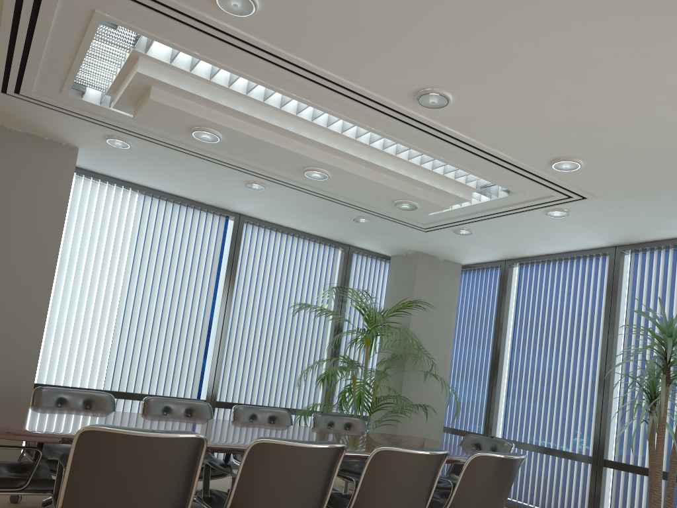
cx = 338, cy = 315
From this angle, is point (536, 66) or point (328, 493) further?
point (328, 493)

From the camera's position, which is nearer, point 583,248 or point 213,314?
point 583,248

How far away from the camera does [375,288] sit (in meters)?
8.27

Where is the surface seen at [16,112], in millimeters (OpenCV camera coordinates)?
(-2658, -1681, 4809)

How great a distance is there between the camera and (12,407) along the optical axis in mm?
3898

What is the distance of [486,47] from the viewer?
305cm

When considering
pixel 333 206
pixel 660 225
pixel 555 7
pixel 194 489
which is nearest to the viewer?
pixel 555 7

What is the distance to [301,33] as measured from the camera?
10.3ft

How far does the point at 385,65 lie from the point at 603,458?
4.62 metres

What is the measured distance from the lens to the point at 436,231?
21.8ft

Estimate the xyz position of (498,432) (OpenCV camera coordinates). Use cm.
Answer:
(201, 146, 733)

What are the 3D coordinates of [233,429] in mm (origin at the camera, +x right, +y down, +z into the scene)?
(-787, 847, 4349)

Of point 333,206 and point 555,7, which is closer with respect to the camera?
point 555,7

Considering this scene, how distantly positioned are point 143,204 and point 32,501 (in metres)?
3.43

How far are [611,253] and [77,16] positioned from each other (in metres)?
5.45

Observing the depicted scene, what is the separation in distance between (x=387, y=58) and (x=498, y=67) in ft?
2.01

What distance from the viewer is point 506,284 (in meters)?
7.47

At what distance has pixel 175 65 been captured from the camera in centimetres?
370

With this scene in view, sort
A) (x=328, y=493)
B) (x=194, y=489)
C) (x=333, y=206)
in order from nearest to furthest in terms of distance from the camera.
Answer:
(x=194, y=489), (x=328, y=493), (x=333, y=206)

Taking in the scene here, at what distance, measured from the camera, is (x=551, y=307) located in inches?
276

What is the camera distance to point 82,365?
245 inches

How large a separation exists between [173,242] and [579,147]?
4.50 m

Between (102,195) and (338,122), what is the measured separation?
3.22m
